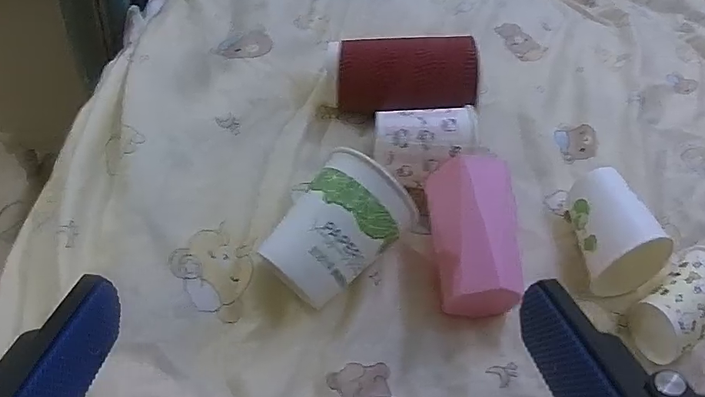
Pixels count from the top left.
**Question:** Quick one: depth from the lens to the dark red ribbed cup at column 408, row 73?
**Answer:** 38.1 centimeters

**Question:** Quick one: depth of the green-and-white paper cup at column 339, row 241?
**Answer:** 26.6 centimeters

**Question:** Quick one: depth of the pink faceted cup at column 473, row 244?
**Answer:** 27.6 centimeters

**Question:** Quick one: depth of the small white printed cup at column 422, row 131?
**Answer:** 33.1 centimeters

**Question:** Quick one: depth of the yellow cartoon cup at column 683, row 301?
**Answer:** 23.5 centimeters

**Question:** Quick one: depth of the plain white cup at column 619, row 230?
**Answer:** 27.6 centimeters

